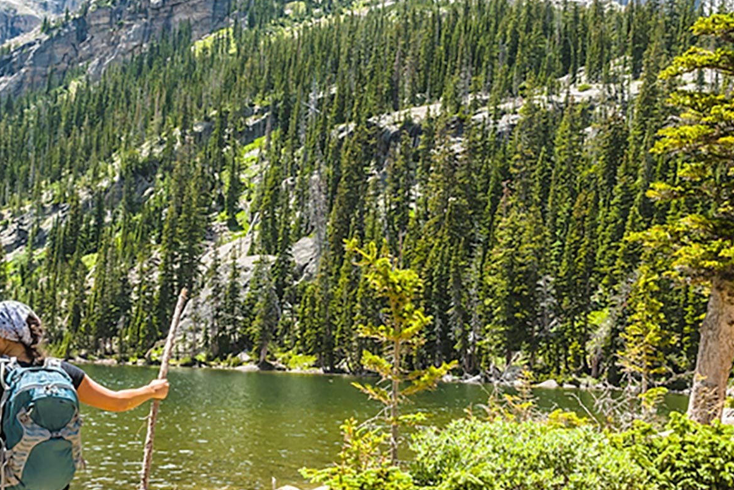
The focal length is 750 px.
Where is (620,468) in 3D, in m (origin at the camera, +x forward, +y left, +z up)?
(8.19, -2.80, -2.47)

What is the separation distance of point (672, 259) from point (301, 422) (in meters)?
30.7

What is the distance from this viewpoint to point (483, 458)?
7.74 metres

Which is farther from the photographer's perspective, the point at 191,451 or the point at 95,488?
the point at 191,451

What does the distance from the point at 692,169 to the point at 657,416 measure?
7.24m

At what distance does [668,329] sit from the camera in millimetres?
71791

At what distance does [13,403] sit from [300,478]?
22.9 metres

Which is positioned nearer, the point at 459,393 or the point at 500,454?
the point at 500,454

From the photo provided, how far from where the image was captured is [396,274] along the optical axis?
14515 mm

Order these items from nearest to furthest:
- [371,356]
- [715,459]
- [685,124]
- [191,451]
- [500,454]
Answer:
[500,454]
[715,459]
[371,356]
[685,124]
[191,451]

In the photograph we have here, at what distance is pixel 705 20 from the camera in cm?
1428

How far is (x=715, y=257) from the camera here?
45.4 feet

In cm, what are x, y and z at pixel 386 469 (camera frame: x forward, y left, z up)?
(652, -18, -198)

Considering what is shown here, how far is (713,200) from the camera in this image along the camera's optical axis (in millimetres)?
15238

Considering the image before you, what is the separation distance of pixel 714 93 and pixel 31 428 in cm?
1403

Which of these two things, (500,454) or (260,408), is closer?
(500,454)

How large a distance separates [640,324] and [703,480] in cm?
2916

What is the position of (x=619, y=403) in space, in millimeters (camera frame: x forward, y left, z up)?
(16489, -5594, -3524)

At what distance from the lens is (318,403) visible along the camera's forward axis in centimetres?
5290

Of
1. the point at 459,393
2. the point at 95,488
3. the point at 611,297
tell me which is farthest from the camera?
the point at 611,297

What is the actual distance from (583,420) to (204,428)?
95.0ft

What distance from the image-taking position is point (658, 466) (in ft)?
40.2

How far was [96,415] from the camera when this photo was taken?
43550 mm
